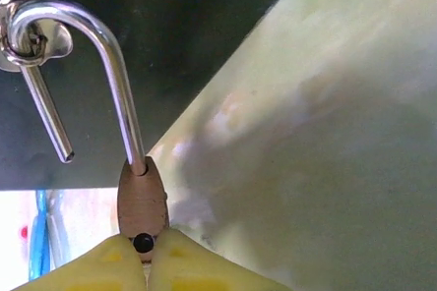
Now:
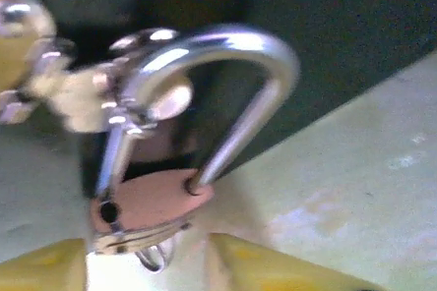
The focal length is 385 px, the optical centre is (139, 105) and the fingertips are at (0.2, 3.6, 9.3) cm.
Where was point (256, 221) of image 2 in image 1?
[198, 127]
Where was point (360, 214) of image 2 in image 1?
[249, 109]
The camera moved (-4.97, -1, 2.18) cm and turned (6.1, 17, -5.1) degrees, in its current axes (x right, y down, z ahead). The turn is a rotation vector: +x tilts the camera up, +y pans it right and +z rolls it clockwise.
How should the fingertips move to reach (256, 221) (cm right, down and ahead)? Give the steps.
Match in image 1: (198, 127)
Lens distortion: small
Without the rotation = (198, 127) rotated by (-6.1, -17, 5.1) degrees = (79, 169)
Disparity in x = 79 - 256 = -177 px
Pixels from centre = 79 - 139 = -60 px
Depth = (focal length · move right - pixels from centre · move ahead) / disparity = (385 · (-4.97) - (-60) · 2.18) / (-177) = (-1913.45 - (-130.8)) / (-177) = -1782.65 / (-177) = 10.1 cm
Right of the camera = (x - centre x) · depth / focal length = (256 - 139) · 10.1 / 385 = 3.1 cm
Down from the camera = (y - centre y) · depth / focal length = (221 - 105) · 10.1 / 385 = 3.0 cm
From the fingertips = (right, down, depth) - fingertips = (3.1, 3.0, 10.1) - (0.2, 3.6, 9.3) = (2.9, -0.6, 0.8) cm
Would the fingertips close on that exact spot? maybe
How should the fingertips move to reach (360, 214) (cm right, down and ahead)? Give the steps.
Match in image 1: (249, 109)
Lens distortion: small
Without the rotation = (249, 109) rotated by (-6.1, -17, 5.1) degrees = (130, 154)
Disparity in x = 130 - 360 = -230 px
Pixels from centre = 130 - 139 = -9 px
Depth = (focal length · move right - pixels from centre · move ahead) / disparity = (385 · (-4.97) - (-9) · 2.18) / (-230) = (-1913.45 - (-19.62)) / (-230) = -1893.83 / (-230) = 8.2 cm
Right of the camera = (x - centre x) · depth / focal length = (360 - 139) · 8.2 / 385 = 4.7 cm
Down from the camera = (y - centre y) · depth / focal length = (214 - 105) · 8.2 / 385 = 2.3 cm
From the fingertips = (right, down, depth) - fingertips = (4.7, 2.3, 8.2) - (0.2, 3.6, 9.3) = (4.5, -1.3, -1.1) cm
Would the fingertips close on that exact spot? maybe
